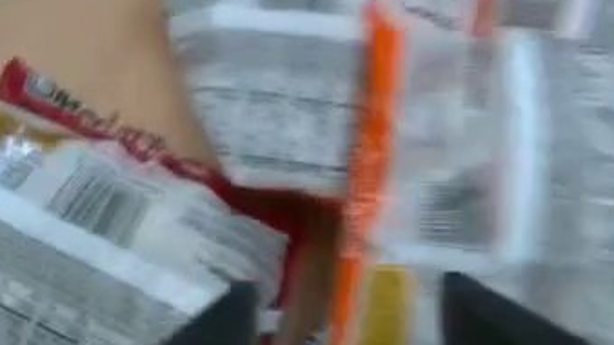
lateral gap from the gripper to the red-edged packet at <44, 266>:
0.09 m left
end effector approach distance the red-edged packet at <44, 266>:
0.07 m
